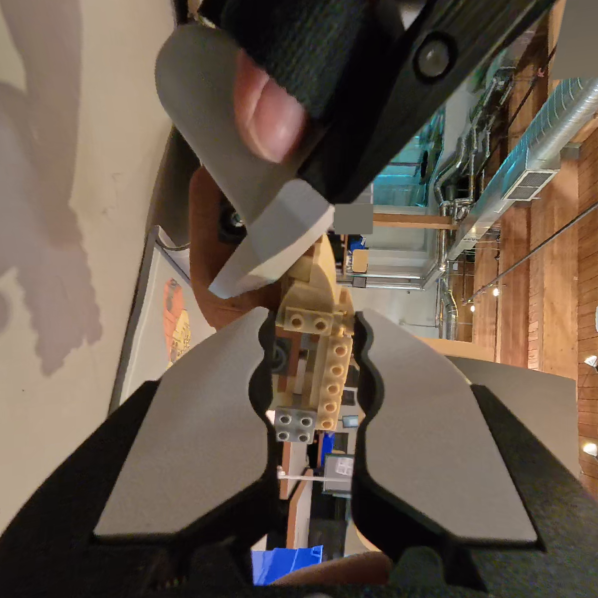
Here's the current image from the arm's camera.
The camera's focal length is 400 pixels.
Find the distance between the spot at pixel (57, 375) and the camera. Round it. 0.17 m
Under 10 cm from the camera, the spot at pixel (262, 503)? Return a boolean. true
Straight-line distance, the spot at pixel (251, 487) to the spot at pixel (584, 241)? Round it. 5.47 m
